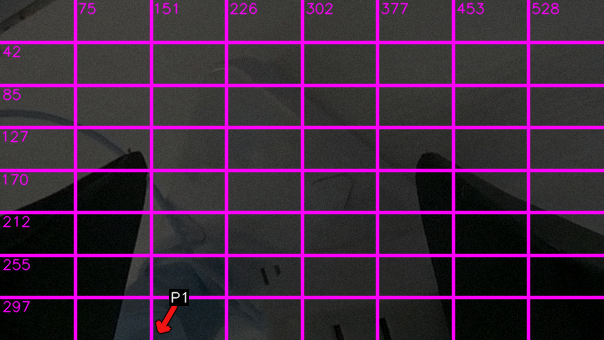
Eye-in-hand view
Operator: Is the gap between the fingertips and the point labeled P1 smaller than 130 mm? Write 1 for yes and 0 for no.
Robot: 1
